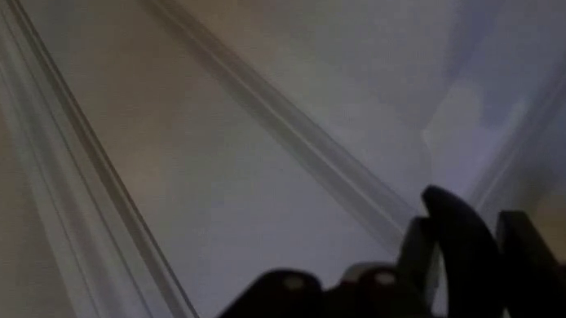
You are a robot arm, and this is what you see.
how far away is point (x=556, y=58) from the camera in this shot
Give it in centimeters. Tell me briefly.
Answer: 21.4 centimeters from the camera.
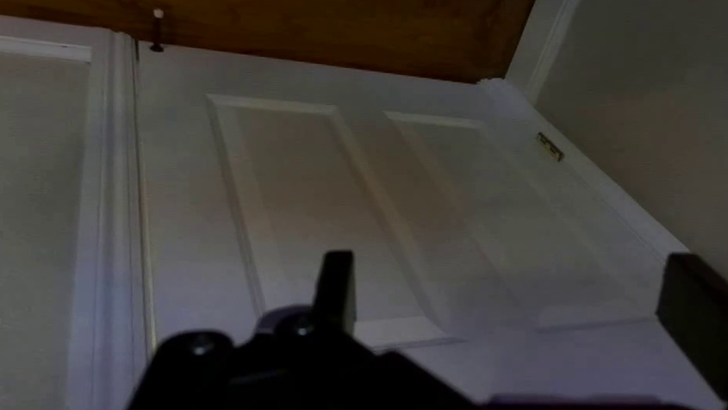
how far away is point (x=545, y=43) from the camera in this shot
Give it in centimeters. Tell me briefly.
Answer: 141.9 centimeters from the camera.
